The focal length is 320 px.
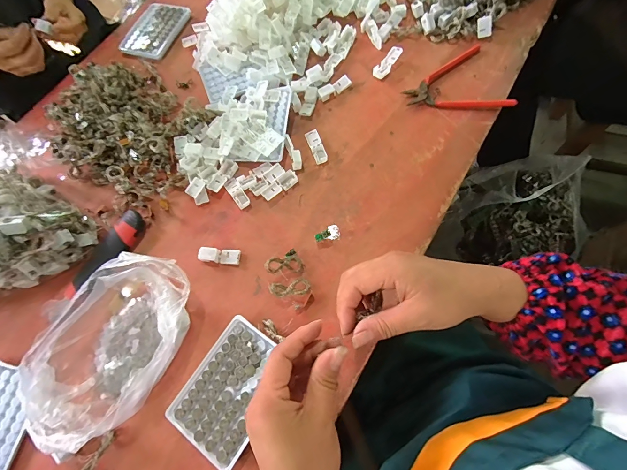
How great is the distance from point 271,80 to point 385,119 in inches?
7.67

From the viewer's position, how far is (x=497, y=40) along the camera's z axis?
49.5 cm

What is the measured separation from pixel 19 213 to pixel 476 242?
831 mm

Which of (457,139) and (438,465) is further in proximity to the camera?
(457,139)

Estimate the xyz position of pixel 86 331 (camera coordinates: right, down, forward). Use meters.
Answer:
(-0.286, 0.121, 0.401)

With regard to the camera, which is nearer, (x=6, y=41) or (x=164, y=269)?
(x=164, y=269)

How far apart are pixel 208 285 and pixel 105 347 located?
14.6cm

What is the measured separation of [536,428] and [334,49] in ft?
1.820

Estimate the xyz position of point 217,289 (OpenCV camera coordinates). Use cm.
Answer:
(-12.4, 7.1, 41.2)

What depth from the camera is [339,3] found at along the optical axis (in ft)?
1.799

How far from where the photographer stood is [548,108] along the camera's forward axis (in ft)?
3.481

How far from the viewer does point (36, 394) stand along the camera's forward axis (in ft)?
1.117

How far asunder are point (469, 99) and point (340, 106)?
0.189 m

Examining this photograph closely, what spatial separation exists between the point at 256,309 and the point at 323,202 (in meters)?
0.167

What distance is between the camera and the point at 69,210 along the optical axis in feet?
1.446

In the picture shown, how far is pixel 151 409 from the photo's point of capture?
1.211 ft

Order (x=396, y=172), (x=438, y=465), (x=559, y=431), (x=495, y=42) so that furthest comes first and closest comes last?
(x=495, y=42) → (x=396, y=172) → (x=438, y=465) → (x=559, y=431)

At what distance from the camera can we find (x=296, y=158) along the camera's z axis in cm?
45.3

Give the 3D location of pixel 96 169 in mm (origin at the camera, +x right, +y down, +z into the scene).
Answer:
(-340, -104, 501)

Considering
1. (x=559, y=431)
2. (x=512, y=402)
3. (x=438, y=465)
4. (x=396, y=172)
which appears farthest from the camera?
(x=396, y=172)

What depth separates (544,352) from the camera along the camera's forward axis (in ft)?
0.908

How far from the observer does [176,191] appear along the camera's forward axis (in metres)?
0.475

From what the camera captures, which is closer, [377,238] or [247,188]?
[377,238]
